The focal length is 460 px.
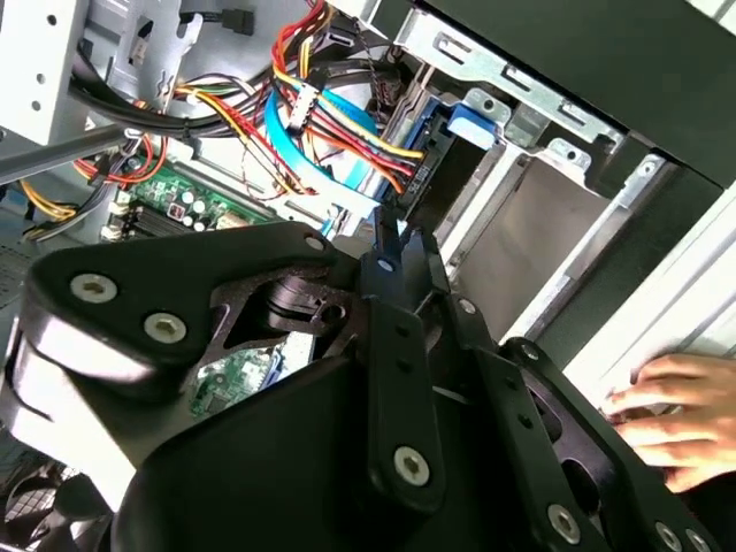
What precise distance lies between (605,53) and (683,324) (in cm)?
32.2

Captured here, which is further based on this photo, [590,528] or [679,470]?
[679,470]

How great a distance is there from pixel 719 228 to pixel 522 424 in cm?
35.2

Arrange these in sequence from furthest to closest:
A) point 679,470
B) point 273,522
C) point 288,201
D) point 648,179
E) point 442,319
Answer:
point 679,470, point 288,201, point 648,179, point 442,319, point 273,522

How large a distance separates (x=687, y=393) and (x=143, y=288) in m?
0.420

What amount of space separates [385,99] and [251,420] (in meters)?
0.243

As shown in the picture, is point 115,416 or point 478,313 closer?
point 115,416

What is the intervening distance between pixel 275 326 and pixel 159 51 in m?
0.210

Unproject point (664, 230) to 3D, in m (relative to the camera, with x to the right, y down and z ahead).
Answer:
(0.105, -0.015, 0.159)

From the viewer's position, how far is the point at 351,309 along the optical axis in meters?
0.110

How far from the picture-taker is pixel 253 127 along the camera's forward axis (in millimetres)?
243

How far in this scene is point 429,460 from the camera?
0.224 feet

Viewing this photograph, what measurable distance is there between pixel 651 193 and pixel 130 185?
315mm

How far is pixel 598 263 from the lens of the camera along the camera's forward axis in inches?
6.61

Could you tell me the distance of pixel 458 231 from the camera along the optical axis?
18.3 cm

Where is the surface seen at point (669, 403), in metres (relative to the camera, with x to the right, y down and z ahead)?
(0.253, 0.108, 0.375)

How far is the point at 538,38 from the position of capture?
0.449 feet

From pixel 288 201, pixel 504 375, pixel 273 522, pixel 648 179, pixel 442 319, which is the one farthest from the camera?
pixel 288 201

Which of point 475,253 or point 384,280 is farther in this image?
point 475,253

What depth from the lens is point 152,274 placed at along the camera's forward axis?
0.078 meters

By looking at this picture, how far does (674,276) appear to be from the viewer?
0.356m

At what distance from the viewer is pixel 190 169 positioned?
1.069 ft

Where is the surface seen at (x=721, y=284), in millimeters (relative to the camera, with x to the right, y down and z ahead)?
(282, 9, 357)
